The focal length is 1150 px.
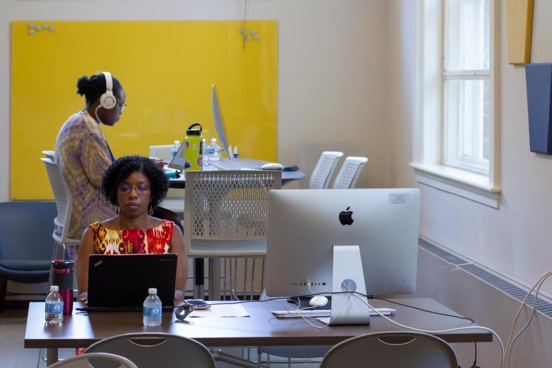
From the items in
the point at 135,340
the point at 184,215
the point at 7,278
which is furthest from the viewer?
the point at 7,278

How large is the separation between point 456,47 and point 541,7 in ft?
7.91

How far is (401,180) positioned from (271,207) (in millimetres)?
4545

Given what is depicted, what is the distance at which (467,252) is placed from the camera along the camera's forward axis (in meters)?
6.11

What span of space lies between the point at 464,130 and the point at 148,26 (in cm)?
285

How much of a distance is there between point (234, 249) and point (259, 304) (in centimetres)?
159

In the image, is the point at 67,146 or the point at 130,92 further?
the point at 130,92

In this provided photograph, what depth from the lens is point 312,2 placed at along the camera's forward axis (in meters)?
8.77

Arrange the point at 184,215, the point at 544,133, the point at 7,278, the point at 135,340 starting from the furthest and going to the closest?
1. the point at 7,278
2. the point at 184,215
3. the point at 544,133
4. the point at 135,340

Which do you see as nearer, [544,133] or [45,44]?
[544,133]

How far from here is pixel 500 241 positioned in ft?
17.8

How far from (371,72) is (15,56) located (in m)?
2.70

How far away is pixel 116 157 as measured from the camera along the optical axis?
876cm

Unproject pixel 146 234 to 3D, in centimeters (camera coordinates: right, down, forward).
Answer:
(-51, 20, 457)

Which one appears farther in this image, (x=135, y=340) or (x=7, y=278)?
(x=7, y=278)

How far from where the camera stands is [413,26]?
761 centimetres

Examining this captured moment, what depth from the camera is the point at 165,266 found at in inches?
149

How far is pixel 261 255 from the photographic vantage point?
5784 mm

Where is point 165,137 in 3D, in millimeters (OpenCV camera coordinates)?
(-843, -357, 8756)

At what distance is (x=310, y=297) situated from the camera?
4314 millimetres

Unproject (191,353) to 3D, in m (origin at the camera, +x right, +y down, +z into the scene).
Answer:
(-0.24, 0.48, 3.27)

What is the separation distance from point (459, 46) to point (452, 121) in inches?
18.4

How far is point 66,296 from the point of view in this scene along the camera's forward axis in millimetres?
3839
